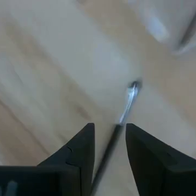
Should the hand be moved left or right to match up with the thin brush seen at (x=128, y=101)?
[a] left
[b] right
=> b
